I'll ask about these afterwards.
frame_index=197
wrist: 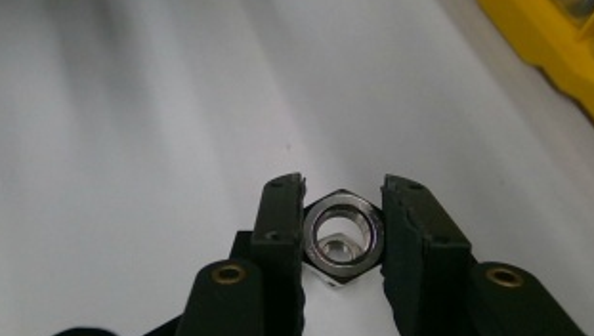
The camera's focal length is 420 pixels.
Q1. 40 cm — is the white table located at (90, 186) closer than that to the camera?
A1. Yes.

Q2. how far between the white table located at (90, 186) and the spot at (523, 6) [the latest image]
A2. Roughly 24.0 cm.

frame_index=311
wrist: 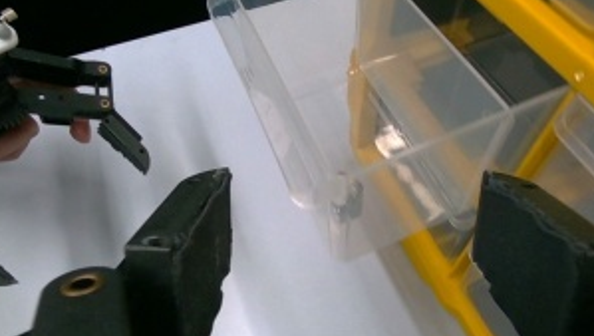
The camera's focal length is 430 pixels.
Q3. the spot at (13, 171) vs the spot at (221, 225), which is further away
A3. The spot at (13, 171).

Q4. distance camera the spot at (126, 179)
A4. Roughly 37.3 cm.

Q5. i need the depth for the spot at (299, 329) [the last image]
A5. Roughly 30.0 cm.

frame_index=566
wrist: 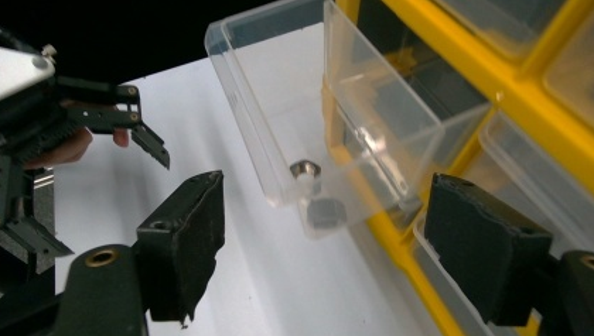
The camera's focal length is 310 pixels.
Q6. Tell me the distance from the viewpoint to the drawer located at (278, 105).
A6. Roughly 24.5 cm.

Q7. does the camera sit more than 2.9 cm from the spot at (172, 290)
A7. Yes.

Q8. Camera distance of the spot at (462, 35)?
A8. Roughly 13.0 cm.

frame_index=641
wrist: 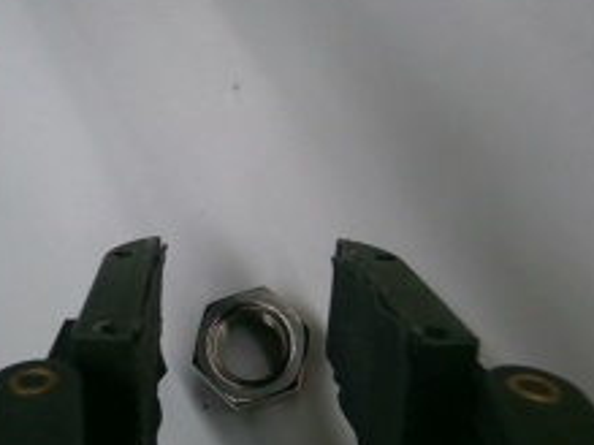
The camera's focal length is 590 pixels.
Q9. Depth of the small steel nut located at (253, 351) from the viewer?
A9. Roughly 11.8 cm.

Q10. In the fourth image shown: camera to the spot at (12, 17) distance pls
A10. Roughly 14.8 cm.

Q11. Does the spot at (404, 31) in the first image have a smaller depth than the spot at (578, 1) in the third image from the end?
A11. No.

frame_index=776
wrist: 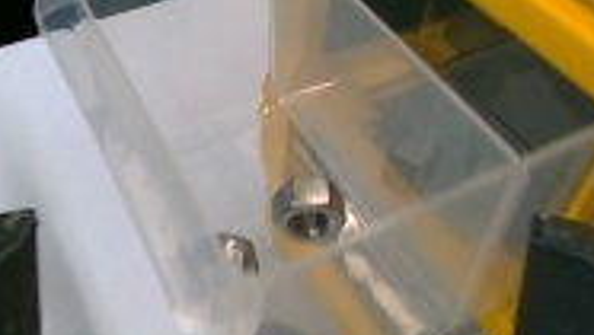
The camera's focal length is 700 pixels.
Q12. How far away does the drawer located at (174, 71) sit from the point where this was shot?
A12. Roughly 23.8 cm.

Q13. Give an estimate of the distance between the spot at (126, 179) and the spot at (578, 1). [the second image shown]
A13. Roughly 34.2 cm.

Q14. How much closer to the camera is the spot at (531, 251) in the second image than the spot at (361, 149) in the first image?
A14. 13.1 cm.

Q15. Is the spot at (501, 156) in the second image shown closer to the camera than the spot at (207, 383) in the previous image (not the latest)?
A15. No.

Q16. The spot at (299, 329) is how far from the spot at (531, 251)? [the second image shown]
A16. Roughly 24.6 cm.

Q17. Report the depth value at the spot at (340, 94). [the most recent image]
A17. Roughly 22.2 cm.

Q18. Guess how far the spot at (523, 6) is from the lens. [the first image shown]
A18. Roughly 21.2 cm.

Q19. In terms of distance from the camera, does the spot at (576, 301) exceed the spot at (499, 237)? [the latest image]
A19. No.

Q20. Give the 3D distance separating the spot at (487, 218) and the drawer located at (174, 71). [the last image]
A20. Roughly 12.1 cm.

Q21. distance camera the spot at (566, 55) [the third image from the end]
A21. Roughly 10.0 cm.

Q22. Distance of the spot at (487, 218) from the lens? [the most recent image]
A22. Roughly 16.5 cm.

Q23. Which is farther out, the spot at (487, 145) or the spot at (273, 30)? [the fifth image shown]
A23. The spot at (273, 30).

